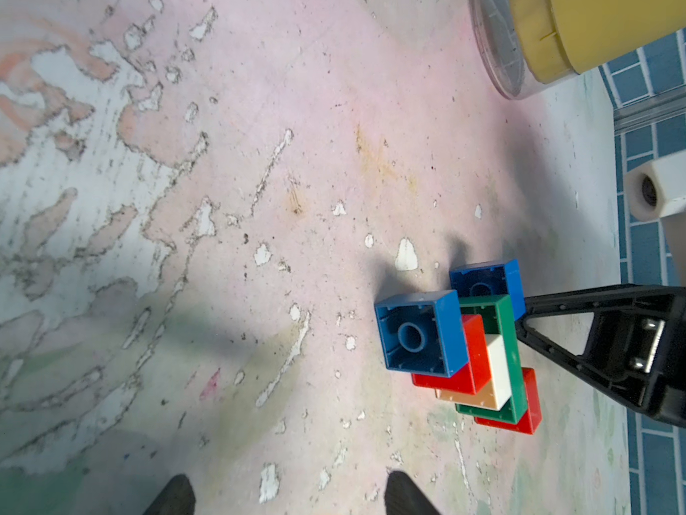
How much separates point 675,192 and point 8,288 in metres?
0.283

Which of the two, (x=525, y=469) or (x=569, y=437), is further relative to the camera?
(x=569, y=437)

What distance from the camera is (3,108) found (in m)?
0.072

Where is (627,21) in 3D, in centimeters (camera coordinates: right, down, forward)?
(17.8, -14.0, 26.3)

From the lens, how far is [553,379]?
350 mm

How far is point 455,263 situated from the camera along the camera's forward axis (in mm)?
227

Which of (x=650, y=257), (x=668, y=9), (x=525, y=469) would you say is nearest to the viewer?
(x=668, y=9)

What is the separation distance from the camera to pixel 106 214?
85 millimetres

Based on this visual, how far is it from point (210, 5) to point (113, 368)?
0.118m

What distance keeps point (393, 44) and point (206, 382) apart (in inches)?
7.57

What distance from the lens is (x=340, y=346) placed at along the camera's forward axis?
0.145m

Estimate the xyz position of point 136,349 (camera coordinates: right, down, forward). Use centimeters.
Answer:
(-5.9, 2.5, 8.6)

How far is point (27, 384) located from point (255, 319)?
66 millimetres

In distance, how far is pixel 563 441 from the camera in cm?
35.5

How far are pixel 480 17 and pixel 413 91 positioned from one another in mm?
117

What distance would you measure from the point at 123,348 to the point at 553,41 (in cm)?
32.5

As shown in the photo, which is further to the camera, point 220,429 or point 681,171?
point 681,171

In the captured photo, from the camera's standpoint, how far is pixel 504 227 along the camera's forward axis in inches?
11.57

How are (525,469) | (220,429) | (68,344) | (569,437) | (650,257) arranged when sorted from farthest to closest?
(650,257) > (569,437) > (525,469) > (220,429) > (68,344)

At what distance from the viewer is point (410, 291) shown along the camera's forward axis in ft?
0.615

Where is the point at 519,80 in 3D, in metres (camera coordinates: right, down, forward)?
(0.132, -0.127, 0.299)

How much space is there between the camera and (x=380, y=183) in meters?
0.179

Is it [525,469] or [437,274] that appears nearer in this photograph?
[437,274]
